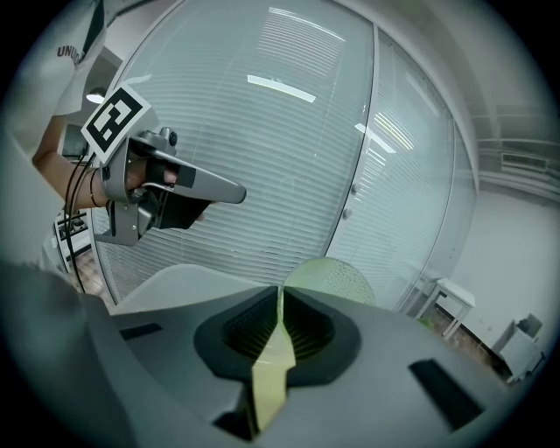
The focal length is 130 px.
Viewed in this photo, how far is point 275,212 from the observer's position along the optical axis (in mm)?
433

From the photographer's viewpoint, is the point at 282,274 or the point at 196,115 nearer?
the point at 196,115

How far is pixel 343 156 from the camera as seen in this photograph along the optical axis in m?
0.410

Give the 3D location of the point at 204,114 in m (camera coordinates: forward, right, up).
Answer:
(0.302, -0.232, 0.331)

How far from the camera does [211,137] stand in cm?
33.0

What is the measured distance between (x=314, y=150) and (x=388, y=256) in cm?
64.8

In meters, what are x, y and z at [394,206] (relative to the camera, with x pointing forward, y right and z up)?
(0.493, 0.518, 0.072)

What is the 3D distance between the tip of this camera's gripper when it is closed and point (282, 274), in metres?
0.435

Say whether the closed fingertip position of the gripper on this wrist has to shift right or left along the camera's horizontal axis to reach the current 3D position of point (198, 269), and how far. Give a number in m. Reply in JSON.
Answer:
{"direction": "left", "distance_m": 0.115}

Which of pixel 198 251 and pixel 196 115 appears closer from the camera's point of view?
pixel 196 115

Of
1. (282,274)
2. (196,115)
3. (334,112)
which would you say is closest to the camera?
(196,115)

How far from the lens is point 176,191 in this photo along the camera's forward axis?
0.104 m

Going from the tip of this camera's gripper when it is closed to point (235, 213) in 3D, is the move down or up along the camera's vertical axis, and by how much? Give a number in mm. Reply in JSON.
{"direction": "up", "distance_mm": 81}

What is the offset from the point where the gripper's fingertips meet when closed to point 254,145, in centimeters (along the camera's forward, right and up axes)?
(25.3, -7.2, 28.4)

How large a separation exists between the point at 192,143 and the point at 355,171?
0.540 m

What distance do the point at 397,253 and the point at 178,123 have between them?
1.131 m

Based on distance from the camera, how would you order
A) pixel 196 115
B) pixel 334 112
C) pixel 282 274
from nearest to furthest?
pixel 196 115 < pixel 334 112 < pixel 282 274

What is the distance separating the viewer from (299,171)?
1.327 feet

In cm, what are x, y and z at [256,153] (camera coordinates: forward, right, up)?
(36.8, -7.1, 20.8)

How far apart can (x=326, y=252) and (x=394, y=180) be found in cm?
43.4

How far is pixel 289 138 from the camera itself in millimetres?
369

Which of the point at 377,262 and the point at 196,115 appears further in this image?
the point at 377,262

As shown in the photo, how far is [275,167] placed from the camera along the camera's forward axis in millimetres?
390

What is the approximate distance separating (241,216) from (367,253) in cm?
56.9

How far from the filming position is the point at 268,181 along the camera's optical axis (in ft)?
1.310

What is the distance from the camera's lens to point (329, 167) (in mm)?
415

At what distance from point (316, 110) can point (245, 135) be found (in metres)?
0.246
